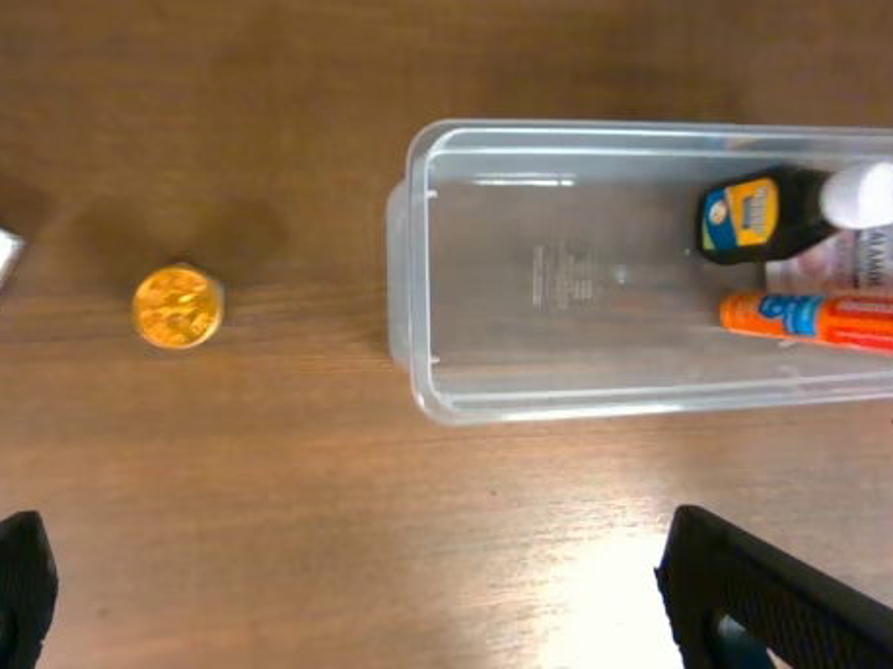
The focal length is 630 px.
The lateral shift required before the jaws line up with the small gold-lidded jar is 8.9 cm to the left.
The separation between the fingertips and the container near <553, 286> measures 32.1 cm.
The straight-line distance between the gripper tips and the white cap near <870, 193> is 32.0 cm.
Along the gripper's pointing direction, the small gold-lidded jar lies ahead of the fingertips by 20.3 cm.
